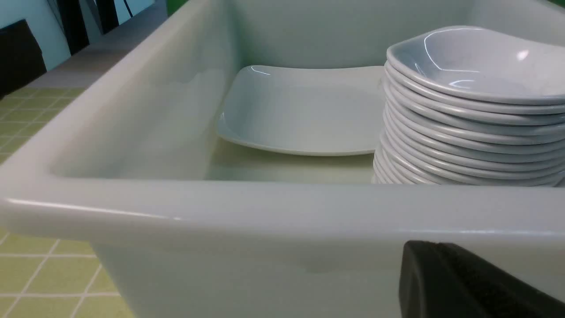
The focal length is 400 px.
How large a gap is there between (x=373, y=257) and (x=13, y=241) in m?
0.323

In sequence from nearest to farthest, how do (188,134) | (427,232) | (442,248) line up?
1. (442,248)
2. (427,232)
3. (188,134)

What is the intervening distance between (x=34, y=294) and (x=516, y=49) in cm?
39.1

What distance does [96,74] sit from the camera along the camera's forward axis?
659 millimetres

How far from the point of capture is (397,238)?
13.1 centimetres

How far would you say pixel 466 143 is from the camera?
23.7cm

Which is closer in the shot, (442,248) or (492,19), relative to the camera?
(442,248)

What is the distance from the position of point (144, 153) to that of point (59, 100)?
388 millimetres

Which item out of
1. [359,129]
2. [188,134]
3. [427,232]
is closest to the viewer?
[427,232]

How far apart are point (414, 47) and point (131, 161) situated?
0.678 feet

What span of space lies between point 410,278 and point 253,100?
0.439 metres

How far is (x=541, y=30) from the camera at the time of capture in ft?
1.351

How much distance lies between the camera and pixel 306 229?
0.135 meters

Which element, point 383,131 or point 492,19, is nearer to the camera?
point 383,131

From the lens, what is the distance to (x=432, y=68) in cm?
28.3

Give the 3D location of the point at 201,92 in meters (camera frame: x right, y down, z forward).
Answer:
(-0.084, -0.072, 0.400)

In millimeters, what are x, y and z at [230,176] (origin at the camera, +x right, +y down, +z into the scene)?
(-55, 13, 402)

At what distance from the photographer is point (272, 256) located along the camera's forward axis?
0.459ft

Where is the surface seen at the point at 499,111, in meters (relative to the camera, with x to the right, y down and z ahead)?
(0.117, -0.029, 0.219)

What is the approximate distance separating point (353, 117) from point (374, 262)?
14.34 inches

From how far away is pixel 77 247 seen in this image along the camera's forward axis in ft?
1.054

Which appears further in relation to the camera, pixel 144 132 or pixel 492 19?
pixel 492 19

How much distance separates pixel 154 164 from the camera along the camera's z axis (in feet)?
0.934
